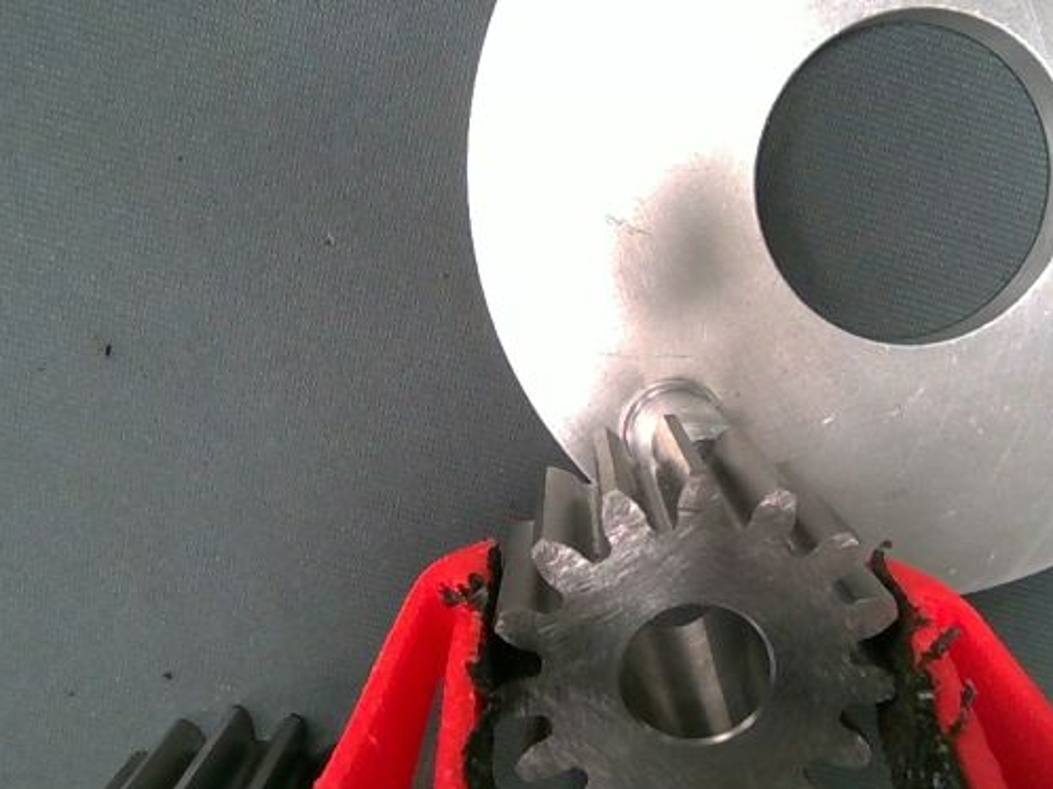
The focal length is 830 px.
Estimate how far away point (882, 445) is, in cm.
13.4
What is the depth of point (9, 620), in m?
0.140
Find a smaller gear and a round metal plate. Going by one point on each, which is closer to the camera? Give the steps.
Smaller gear: pixel (688, 652), depth ≈ 9.1 cm
Round metal plate: pixel (999, 445), depth ≈ 13.5 cm
Depths: 9.1 < 13.5
Closer: smaller gear
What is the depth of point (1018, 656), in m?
0.150
